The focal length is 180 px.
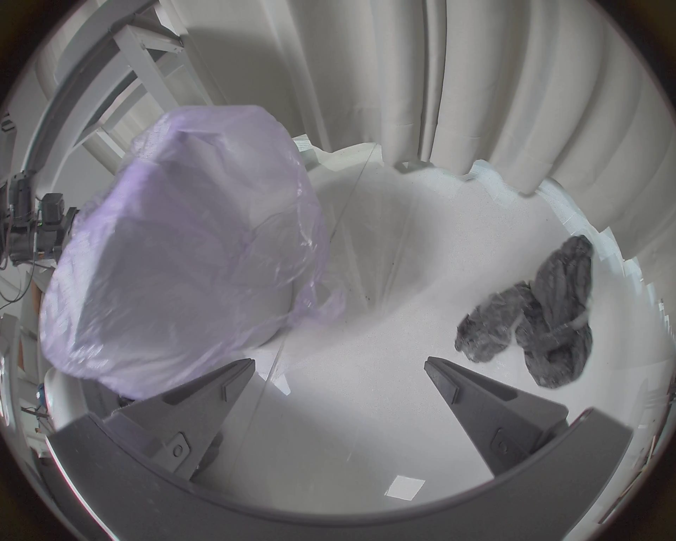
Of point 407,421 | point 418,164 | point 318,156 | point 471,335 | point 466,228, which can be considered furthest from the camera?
point 318,156

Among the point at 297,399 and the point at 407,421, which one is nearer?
the point at 407,421

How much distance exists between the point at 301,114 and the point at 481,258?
1.513ft

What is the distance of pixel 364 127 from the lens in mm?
322

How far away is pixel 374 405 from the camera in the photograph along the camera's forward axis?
0.658 feet

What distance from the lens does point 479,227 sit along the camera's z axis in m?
0.27

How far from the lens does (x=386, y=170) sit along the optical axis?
1.153 ft

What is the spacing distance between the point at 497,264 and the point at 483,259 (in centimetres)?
2.7

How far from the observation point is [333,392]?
0.22 m

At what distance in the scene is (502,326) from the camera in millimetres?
122

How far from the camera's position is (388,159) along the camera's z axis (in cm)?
30.1

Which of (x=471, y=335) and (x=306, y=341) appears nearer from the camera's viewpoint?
(x=471, y=335)

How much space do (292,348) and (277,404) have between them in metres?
0.09

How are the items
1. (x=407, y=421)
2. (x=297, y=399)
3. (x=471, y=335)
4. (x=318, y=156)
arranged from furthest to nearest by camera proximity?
(x=318, y=156)
(x=297, y=399)
(x=407, y=421)
(x=471, y=335)

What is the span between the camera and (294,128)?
39.7 cm

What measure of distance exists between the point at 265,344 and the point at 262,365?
33mm

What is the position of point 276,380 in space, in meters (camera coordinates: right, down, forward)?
(-0.091, 0.160, 0.233)

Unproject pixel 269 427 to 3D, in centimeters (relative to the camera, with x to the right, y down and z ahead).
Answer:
(-10.0, 22.8, 20.4)

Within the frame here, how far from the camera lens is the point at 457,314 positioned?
0.735 feet

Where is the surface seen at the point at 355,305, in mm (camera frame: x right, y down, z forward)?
(25, 49, 257)

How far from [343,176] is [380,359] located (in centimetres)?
35.1

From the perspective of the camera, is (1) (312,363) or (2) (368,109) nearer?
(1) (312,363)

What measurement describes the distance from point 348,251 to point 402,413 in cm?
24.7
